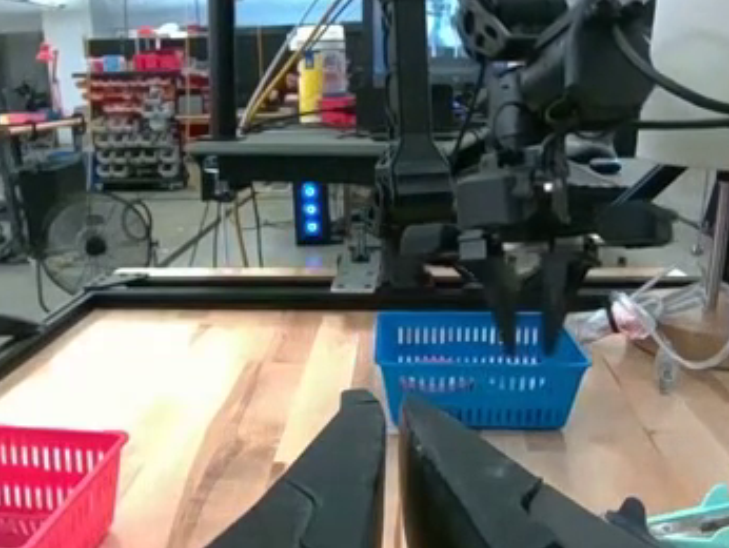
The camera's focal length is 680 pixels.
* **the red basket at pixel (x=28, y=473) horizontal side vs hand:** left
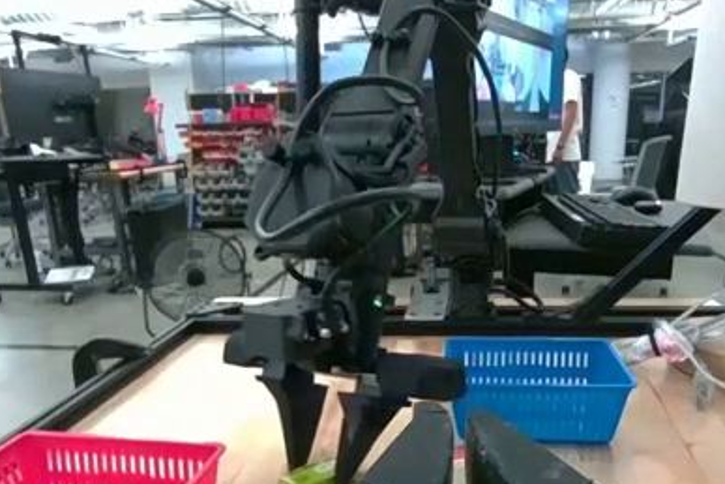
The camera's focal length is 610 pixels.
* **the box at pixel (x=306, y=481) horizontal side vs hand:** left
